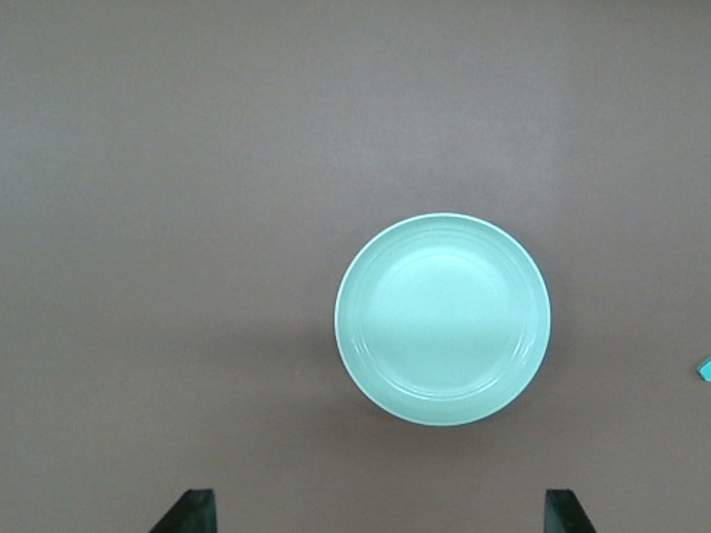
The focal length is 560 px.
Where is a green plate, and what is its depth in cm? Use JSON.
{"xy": [443, 302], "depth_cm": 52.8}
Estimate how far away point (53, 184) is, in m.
0.519
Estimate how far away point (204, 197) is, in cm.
52.1
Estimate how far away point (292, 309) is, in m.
0.536
